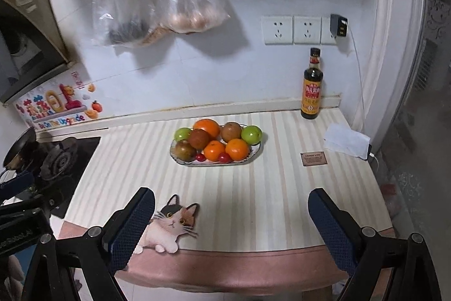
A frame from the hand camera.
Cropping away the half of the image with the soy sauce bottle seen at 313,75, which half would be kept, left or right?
left
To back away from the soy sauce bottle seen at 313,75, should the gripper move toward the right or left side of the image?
left
